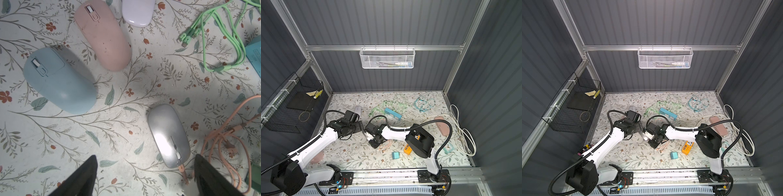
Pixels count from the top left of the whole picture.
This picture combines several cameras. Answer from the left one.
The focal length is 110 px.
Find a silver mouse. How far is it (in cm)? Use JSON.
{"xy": [169, 135], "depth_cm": 19.1}
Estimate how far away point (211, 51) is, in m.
0.232
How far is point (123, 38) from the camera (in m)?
0.179
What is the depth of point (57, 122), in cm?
18.4
